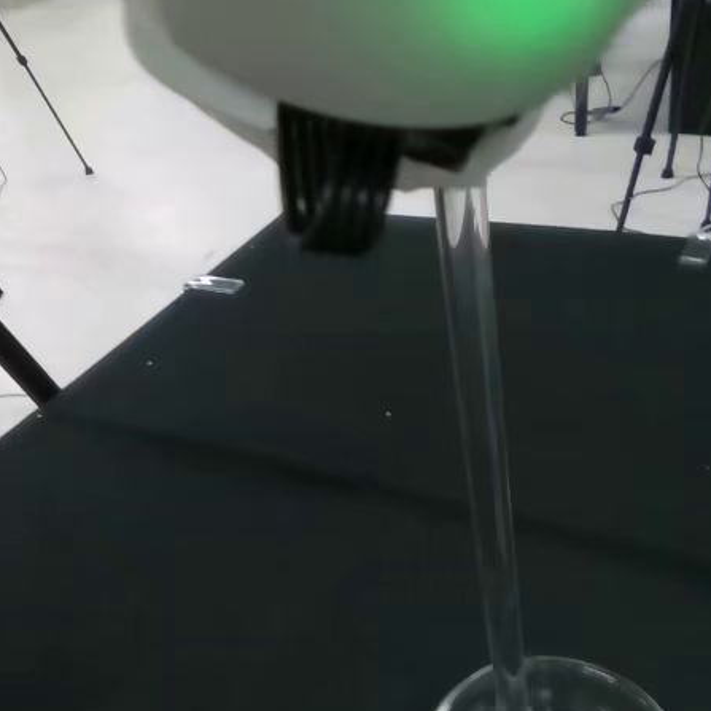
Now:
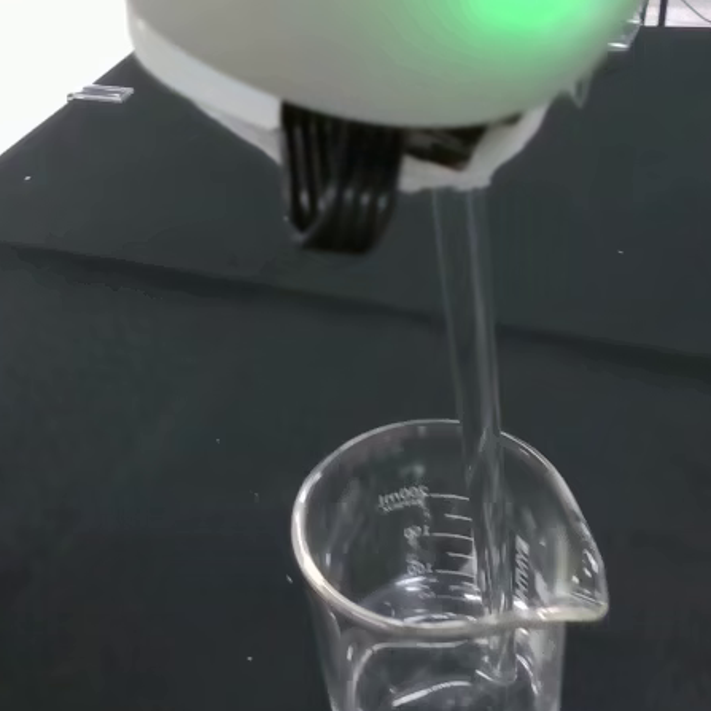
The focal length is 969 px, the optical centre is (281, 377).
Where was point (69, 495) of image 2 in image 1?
[191, 681]
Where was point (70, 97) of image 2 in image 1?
[186, 287]
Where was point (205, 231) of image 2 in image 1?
[312, 424]
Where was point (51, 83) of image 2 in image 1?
[142, 237]
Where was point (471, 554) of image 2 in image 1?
out of view
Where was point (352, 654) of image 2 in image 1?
out of view
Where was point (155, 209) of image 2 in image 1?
[265, 400]
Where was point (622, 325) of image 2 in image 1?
[709, 544]
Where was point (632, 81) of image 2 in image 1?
[710, 299]
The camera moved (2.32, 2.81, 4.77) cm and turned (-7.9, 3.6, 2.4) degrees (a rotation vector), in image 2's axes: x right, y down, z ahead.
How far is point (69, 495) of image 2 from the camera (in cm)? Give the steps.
Match in image 1: (191, 681)
Lens distortion: small
With the camera's turn undone = (191, 681) rotated by (7.9, -3.6, -2.4) degrees = (143, 546)
Shift in x = 143 - 69 = 74 px
Pixels from centre = 143 - 281 = -138 px
Depth = (focal length × move right - pixels from centre × move ahead) / shift = (969 × 2.32 - (-138) × 4.77) / 74 = (2248.08 - (-658.26)) / 74 = 2906.34 / 74 = 39.3 cm
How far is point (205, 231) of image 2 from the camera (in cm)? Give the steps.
Match in image 1: (312, 424)
Lens distortion: small
With the camera's turn undone = (312, 424) rotated by (7.9, -3.6, -2.4) degrees = (250, 290)
Shift in y = 290 - 231 = 59 px
Pixels from centre = 290 - 377 = -87 px
Depth = (focal length × move down - pixels from centre × move ahead) / shift = (969 × 2.81 - (-87) × 4.77) / 59 = (2722.89 - (-414.99)) / 59 = 3137.88 / 59 = 53.2 cm
